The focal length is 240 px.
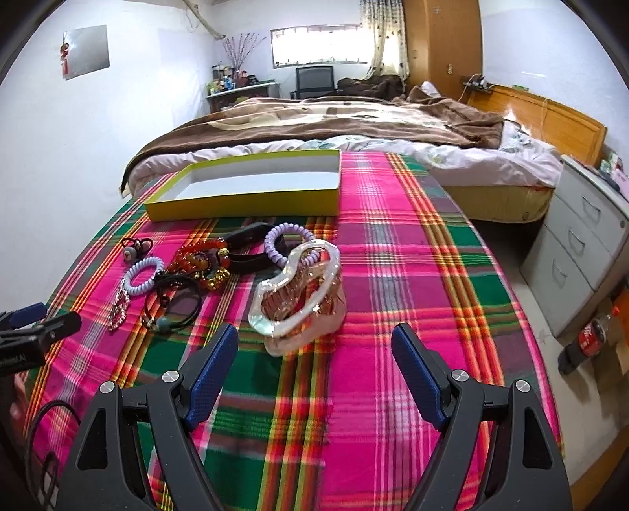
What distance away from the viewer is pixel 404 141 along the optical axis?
2.170 feet

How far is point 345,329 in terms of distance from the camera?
16.3 cm

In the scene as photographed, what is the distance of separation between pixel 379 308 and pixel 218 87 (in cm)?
293.1

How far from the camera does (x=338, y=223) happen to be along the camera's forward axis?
25.7cm

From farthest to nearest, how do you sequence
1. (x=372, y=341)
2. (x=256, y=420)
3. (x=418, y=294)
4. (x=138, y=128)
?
(x=138, y=128), (x=418, y=294), (x=372, y=341), (x=256, y=420)

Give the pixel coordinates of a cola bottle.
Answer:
[586,342]

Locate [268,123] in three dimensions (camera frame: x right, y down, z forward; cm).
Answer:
(-19.8, -62.5, 93.6)

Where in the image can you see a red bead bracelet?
(201, 256)

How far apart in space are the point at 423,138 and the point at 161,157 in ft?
3.150

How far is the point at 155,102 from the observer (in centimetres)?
130.8

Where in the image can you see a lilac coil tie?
(285, 244)

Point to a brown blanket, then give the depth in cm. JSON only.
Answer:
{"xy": [334, 118], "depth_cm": 91.3}

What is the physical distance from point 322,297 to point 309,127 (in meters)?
0.873

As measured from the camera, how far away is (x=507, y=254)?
0.870m

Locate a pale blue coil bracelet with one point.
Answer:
(144, 274)

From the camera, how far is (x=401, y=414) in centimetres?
11.5

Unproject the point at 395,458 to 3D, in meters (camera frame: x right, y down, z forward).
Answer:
(0.045, 0.107, 0.095)

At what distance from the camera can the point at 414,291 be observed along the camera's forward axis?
0.599 feet

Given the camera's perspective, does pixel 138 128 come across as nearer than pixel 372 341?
No

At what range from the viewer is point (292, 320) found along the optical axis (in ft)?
0.432

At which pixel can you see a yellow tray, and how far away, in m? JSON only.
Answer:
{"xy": [244, 203], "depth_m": 0.264}

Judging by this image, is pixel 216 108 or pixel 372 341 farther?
pixel 216 108

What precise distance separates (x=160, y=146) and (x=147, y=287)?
794 mm
